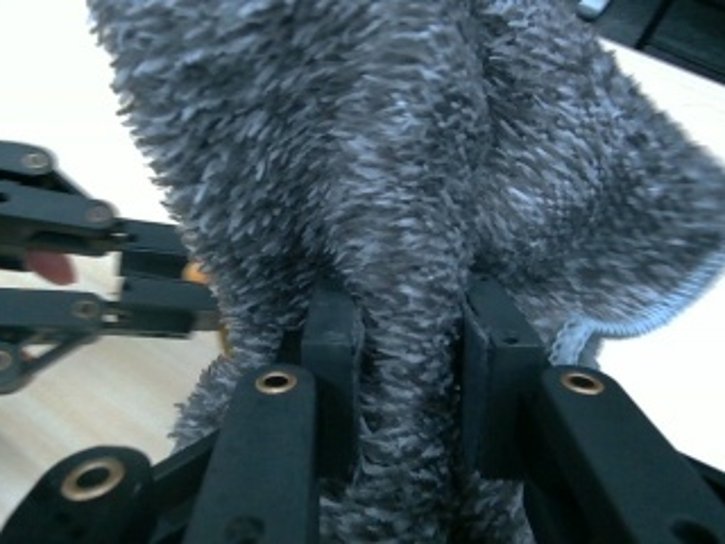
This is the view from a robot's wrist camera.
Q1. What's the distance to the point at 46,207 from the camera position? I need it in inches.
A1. 5.7 in

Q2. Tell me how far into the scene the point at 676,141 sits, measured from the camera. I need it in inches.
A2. 3.7 in

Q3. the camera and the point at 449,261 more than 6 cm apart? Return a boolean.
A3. True

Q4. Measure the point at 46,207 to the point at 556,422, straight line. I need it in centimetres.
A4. 15.0 cm

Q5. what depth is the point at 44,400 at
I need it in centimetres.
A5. 23.6 cm

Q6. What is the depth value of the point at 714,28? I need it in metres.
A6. 1.155 m

